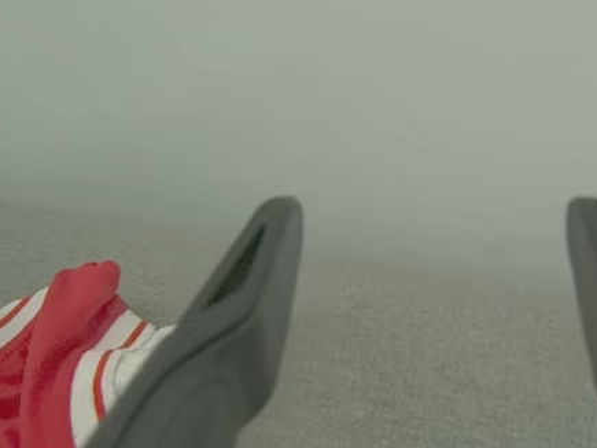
what depth is the spot at column 424, row 124 at
Measure in cm. Roughly is fine. roughly 56 cm
what depth is the spot at column 411, row 444 at
Measure in cm. Roughly is fine. roughly 29 cm
what depth is the spot at column 424, row 404 at
Measure in cm. Roughly is fine. roughly 31 cm
what depth is the spot at column 48, row 25 at
Measure in cm. Roughly is fine. roughly 64 cm
what depth is the spot at column 523, row 417 at
Measure in cm. Roughly is fine. roughly 31 cm
what depth is the spot at column 121, row 135 at
Measure in cm. Roughly is fine. roughly 67 cm
Camera-to-spot at column 342, row 17 range, in cm? Roughly is fine. roughly 54 cm
